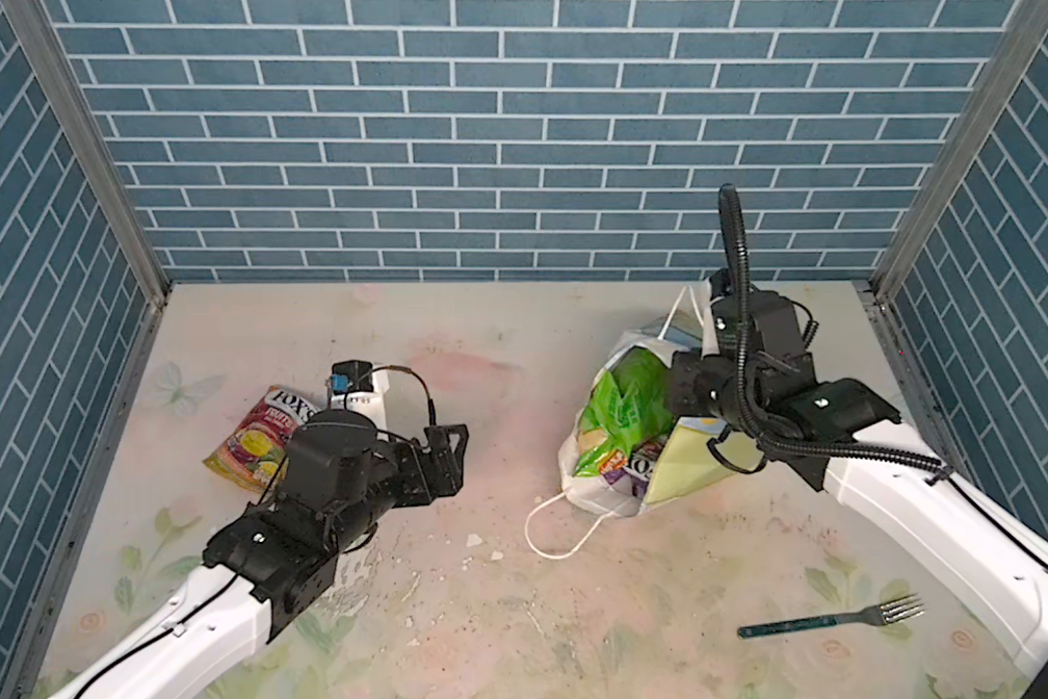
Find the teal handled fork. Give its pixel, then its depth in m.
(888, 612), 0.881 m
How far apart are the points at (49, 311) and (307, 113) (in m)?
0.43
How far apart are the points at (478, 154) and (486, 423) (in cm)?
38.5
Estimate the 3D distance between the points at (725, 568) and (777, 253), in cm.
54.7
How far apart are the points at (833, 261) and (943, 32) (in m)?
0.39
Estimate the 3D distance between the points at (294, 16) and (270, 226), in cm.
35.0
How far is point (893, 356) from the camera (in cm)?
120.2
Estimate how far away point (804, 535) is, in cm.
96.8
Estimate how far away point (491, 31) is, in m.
0.96
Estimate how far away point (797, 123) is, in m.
1.06
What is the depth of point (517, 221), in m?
1.19
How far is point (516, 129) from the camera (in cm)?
106.2
